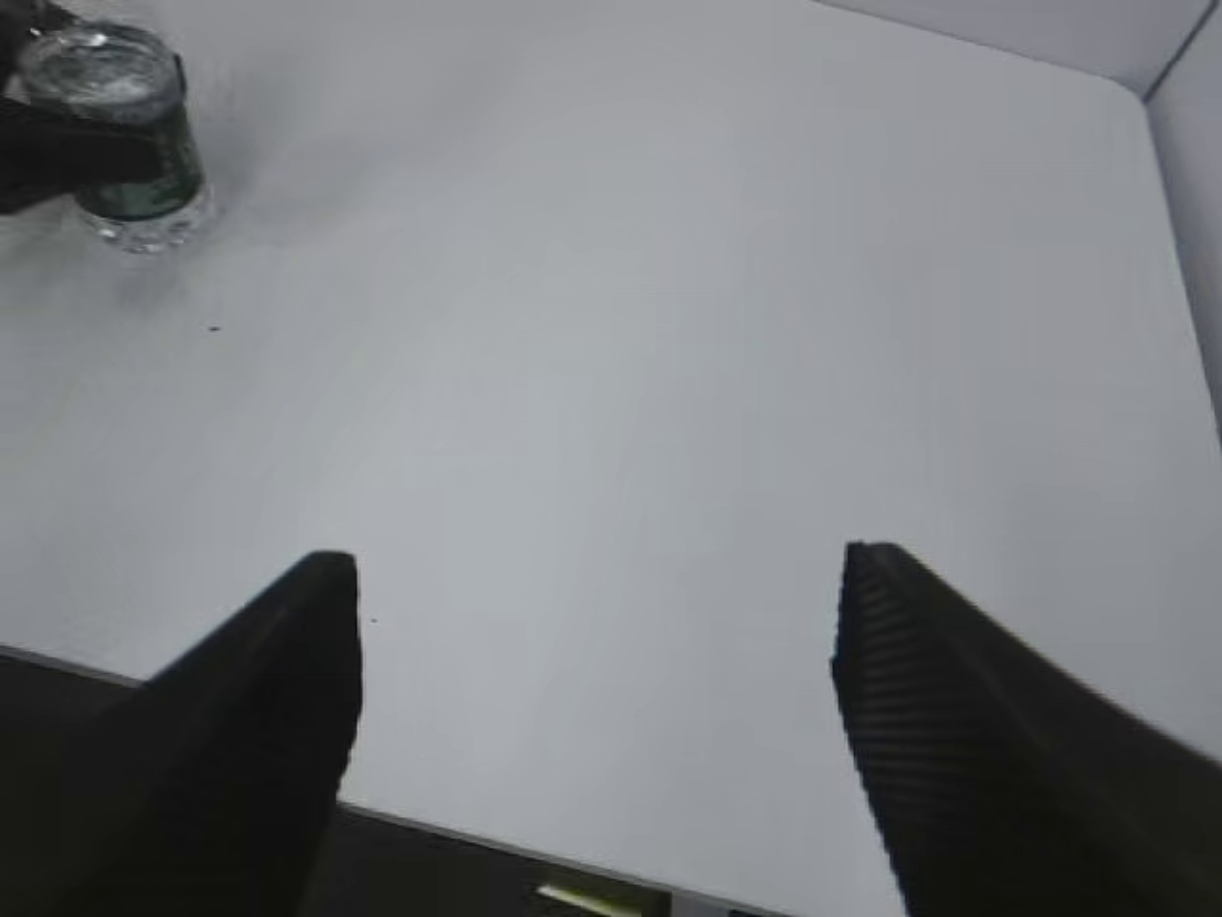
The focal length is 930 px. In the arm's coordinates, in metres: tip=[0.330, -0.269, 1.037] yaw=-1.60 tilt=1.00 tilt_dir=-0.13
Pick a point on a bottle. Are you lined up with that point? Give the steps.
Bottle: pixel (174, 169)
Spot straight below the gripper: (471, 887)
Error right in the picture ≈ -0.157 m
Error up in the picture ≈ 0.288 m
Picture right, in the arm's axes = (cos(yaw), sin(yaw)) = (cos(-1.60), sin(-1.60)) = (-0.029, -1.000)
Picture up, in the arm's axes = (-sin(yaw), cos(yaw)) = (1.000, -0.029)
Move = error right × picture right + error up × picture up = -0.157 × (-0.029, -1.000) + 0.288 × (1.000, -0.029) = (0.293, 0.149) m
Target = tip + move = (0.330, -0.269) + (0.293, 0.149) = (0.623, -0.120) m
Distance to move = √(0.293² + 0.149²) = 0.329 m
Lined up (within 0.02 m)? 0.329 ≥ 0.02, so no
